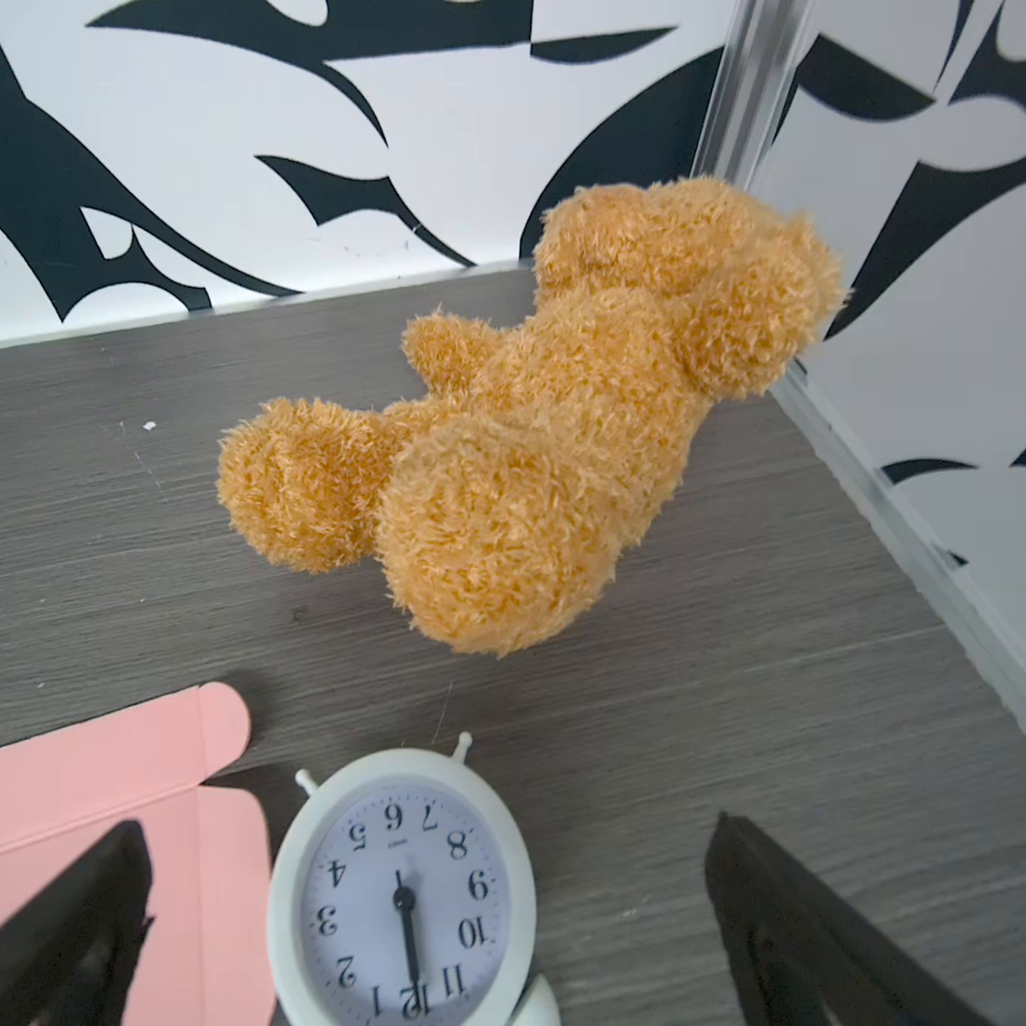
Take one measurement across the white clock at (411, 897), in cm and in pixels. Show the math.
True size ~ 8.3 cm
Edges: (268, 924), (532, 875)
Apparent size = sqrt((532 - 268)**2 + (924 - 875)**2) = 269 px
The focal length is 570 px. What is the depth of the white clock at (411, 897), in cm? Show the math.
Distance from the camera = focal length * true size / apparent size = 570 * 8.3 / 269 = 17.6 cm
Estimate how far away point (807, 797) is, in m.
0.23
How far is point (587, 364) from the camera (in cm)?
23.7
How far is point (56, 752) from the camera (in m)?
0.25
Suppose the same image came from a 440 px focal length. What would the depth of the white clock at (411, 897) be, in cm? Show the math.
Distance from the camera = focal length * true size / apparent size = 440 * 8.3 / 269 = 13.6 cm
